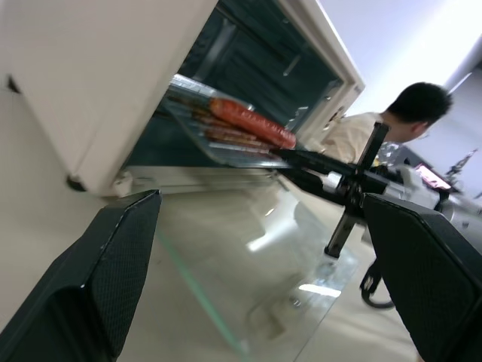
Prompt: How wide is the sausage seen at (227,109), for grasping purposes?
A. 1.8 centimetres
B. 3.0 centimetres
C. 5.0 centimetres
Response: A

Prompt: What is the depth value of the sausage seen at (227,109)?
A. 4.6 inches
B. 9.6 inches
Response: B

